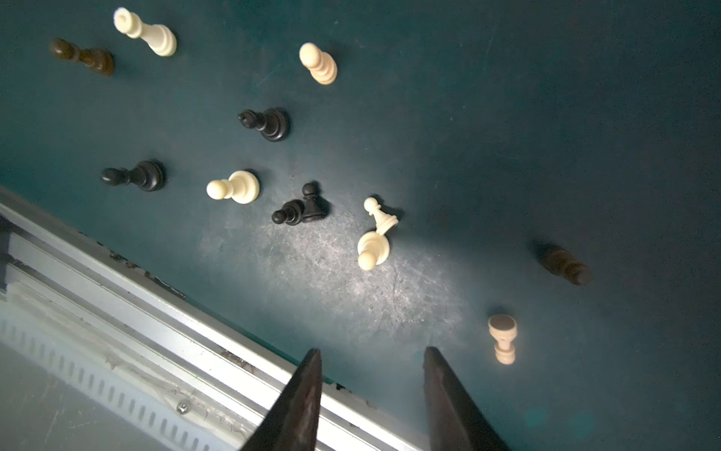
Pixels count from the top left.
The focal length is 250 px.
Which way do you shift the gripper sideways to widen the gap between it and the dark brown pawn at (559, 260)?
Left

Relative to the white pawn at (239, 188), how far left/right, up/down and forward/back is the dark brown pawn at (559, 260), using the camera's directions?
198 mm right, 42 mm down, 22 mm back

